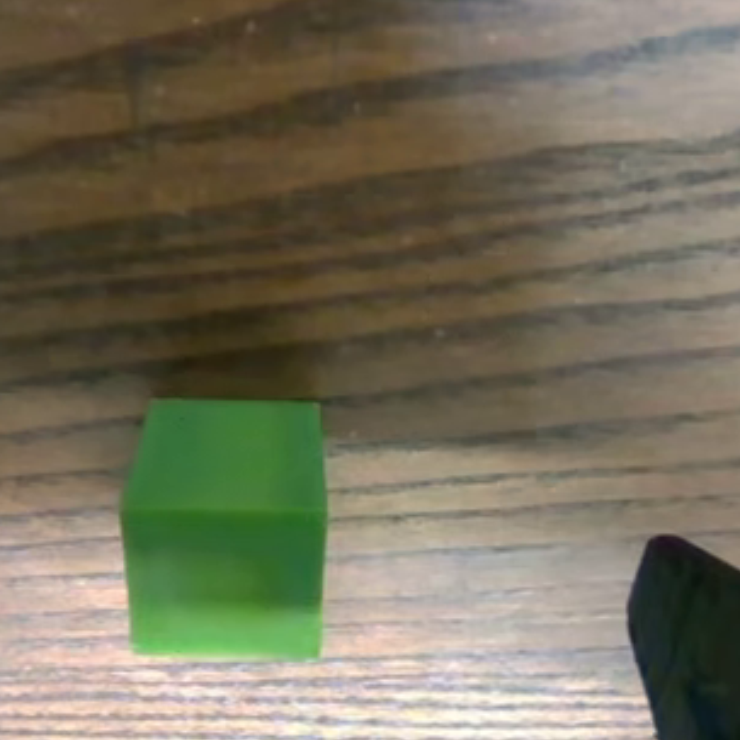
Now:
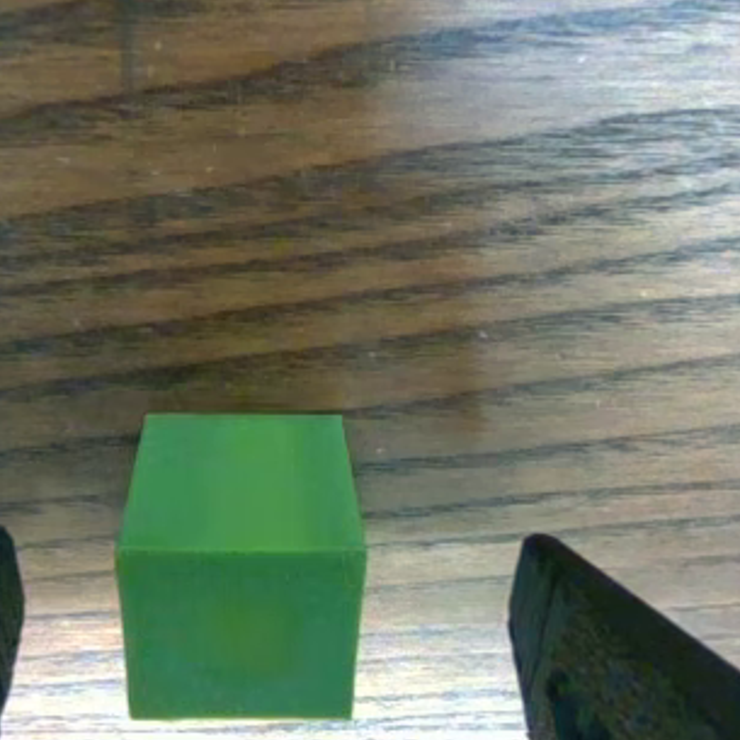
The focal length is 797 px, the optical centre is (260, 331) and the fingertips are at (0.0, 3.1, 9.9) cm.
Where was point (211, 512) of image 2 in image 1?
[200, 479]
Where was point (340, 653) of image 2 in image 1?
[306, 599]
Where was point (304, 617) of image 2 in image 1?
[276, 572]
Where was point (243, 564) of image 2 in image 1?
[224, 520]
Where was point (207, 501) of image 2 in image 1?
[199, 472]
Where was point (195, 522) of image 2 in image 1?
[185, 486]
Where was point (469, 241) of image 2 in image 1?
[425, 253]
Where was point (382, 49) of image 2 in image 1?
[347, 93]
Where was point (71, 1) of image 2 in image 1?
[90, 55]
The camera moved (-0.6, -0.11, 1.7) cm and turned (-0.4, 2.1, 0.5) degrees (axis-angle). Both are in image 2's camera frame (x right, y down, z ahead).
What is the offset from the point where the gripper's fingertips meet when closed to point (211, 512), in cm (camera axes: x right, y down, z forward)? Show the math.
In image 1: (200, 479)
Lens distortion: small
With the camera's turn undone = (200, 479) rotated by (0.4, -2.1, -0.5) degrees = (172, 474)
Shift in x = 172 - 211 = -39 px
Pixels from centre = 172 - 260 = -88 px
Depth = (focal length * move right - pixels from centre * move ahead) / shift = (797 * (-0.6) - (-88) * 1.7) / (-39) = (-478.2 - (-149.6)) / (-39) = -328.6 / (-39) = 8.4 cm
Right of the camera = (x - centre x) * depth / focal length = (211 - 260) * 8.4 / 797 = -0.5 cm
Down from the camera = (y - centre y) * depth / focal length = (512 - 331) * 8.4 / 797 = 1.9 cm
From the fingertips = (right, down, depth) - fingertips = (-0.5, 1.9, 8.4) - (0.0, 3.1, 9.9) = (-0.5, -1.2, -1.5) cm
Between the fingers? maybe
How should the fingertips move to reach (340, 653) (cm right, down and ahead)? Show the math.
In image 1: (306, 599)
Lens distortion: small
With the camera's turn undone = (306, 599) rotated by (0.4, -2.1, -0.5) degrees = (279, 592)
Shift in x = 279 - 340 = -61 px
Pixels from centre = 279 - 260 = 19 px
Depth = (focal length * move right - pixels from centre * move ahead) / shift = (797 * (-0.6) - 19 * 1.7) / (-61) = (-478.2 - 32.3) / (-61) = -510.5 / (-61) = 8.4 cm
Right of the camera = (x - centre x) * depth / focal length = (340 - 260) * 8.4 / 797 = 0.8 cm
Down from the camera = (y - centre y) * depth / focal length = (653 - 331) * 8.4 / 797 = 3.4 cm
From the fingertips = (right, down, depth) - fingertips = (0.8, 3.4, 8.4) - (0.0, 3.1, 9.9) = (0.8, 0.3, -1.5) cm
Between the fingers? yes
